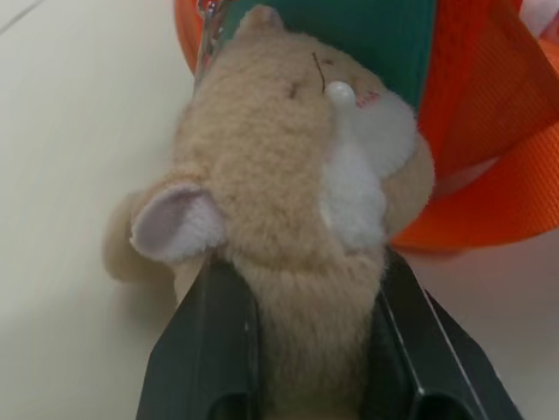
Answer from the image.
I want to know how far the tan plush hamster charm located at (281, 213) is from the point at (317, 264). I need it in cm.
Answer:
~0.9 cm.
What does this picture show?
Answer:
It shows a close-up of a tan and white stuffed animal between the dark fingers of a gripper, with orange and green items behind it.
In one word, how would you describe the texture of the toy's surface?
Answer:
Fuzzy
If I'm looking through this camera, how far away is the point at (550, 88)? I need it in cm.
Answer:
~10.7 cm.
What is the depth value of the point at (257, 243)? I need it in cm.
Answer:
~7.0 cm.
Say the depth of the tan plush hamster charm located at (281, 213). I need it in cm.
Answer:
~7.0 cm.
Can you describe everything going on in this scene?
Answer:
A small tan and white plush animal sits between two dark gripper fingers on a pale surface. Behind it are something green and a bright orange strap or mesh-like item.
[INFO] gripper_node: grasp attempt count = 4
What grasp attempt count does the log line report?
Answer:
The log line reports a grasp attempt count of 4.
